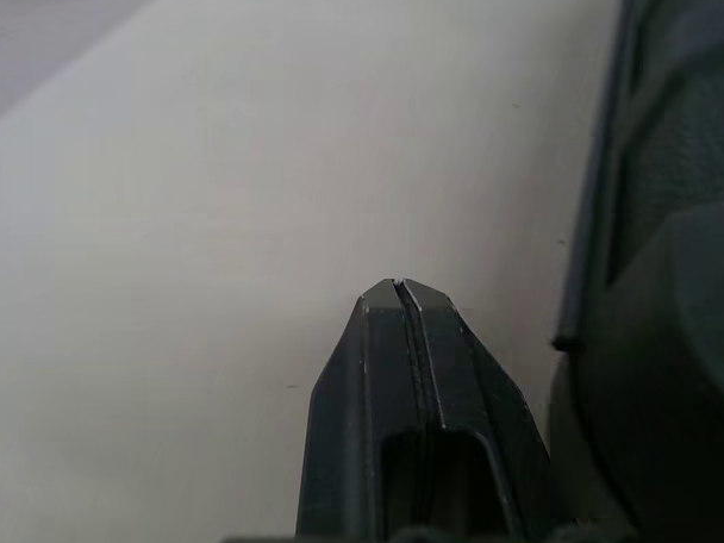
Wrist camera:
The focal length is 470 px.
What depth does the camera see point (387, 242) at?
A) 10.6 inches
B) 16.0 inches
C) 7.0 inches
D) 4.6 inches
D)
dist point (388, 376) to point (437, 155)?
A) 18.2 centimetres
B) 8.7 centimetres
B)
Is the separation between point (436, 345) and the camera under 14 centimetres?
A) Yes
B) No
A)
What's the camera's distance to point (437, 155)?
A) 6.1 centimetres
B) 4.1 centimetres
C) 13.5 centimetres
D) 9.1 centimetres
C)
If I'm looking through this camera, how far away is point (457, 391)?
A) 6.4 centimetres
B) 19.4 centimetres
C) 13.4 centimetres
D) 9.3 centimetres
A)
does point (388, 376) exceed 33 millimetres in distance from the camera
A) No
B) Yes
B)
